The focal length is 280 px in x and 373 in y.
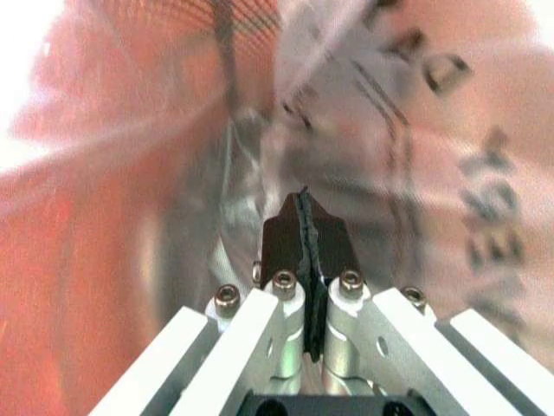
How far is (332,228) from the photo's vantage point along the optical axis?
0.119 m

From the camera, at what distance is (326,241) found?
4.39 inches
